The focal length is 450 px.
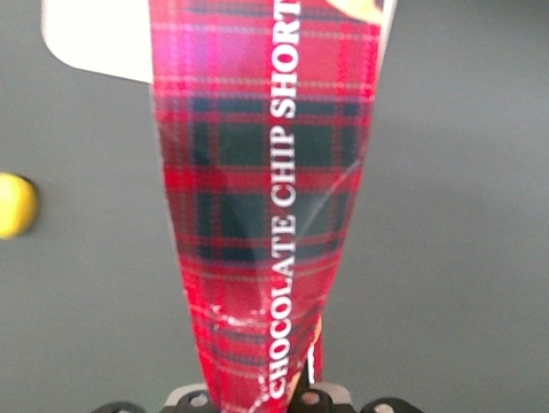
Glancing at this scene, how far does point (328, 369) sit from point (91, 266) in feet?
1.121

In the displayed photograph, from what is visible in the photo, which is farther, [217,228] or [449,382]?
[449,382]

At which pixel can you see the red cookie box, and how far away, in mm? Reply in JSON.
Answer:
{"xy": [268, 199], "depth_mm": 81}

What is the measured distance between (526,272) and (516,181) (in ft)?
0.411

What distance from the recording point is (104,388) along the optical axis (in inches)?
23.67

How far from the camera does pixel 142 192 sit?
518 millimetres

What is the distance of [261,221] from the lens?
0.267 feet

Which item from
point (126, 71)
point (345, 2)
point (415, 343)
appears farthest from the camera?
point (415, 343)

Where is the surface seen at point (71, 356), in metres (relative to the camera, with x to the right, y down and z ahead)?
(-0.266, 0.196, 0.588)

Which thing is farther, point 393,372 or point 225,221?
point 393,372

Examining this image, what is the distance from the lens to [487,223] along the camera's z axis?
544 millimetres

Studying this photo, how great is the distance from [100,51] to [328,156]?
470mm

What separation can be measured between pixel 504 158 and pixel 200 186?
530 millimetres

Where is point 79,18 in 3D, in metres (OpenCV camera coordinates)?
(-0.201, -0.194, 0.472)

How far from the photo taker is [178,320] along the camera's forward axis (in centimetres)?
56.5

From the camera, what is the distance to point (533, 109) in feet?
1.650

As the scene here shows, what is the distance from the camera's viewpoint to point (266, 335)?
8.8 centimetres

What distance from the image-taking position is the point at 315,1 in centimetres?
7.4
